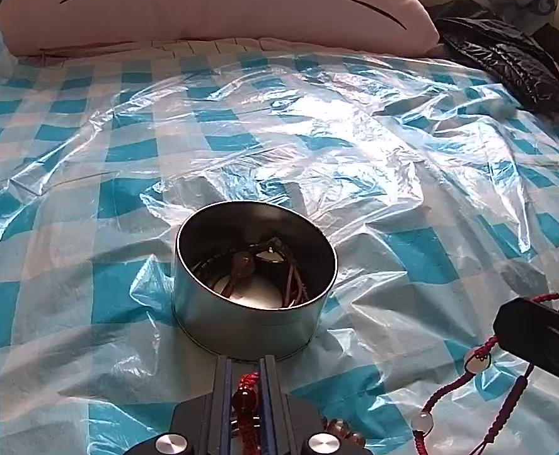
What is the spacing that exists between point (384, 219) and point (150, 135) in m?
0.28

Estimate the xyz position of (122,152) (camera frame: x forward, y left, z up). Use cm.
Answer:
(39.4, 16.8, 8.5)

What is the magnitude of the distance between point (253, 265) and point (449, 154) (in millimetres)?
372

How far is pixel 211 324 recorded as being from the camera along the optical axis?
20.3 centimetres

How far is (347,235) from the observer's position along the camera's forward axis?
0.31 meters

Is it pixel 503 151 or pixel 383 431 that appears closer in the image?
pixel 383 431

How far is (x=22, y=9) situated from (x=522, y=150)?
99.4 cm

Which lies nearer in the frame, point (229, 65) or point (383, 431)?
point (383, 431)

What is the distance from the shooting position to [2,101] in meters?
0.49

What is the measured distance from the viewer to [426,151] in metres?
0.50

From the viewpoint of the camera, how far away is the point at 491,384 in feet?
0.68

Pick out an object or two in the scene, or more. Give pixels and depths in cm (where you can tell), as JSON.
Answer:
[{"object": "red beaded strand", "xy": [249, 409]}, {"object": "metal tin", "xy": [256, 315], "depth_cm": 19.2}, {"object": "red cord bracelet", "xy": [462, 396]}]

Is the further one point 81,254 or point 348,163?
point 348,163

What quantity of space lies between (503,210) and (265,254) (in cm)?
27.1

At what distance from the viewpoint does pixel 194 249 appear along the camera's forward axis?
241 mm

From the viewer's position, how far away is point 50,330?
19.5 centimetres

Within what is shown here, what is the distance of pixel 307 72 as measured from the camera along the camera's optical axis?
0.71m

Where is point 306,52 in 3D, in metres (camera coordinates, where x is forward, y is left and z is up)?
(0.787, -0.066, 0.382)
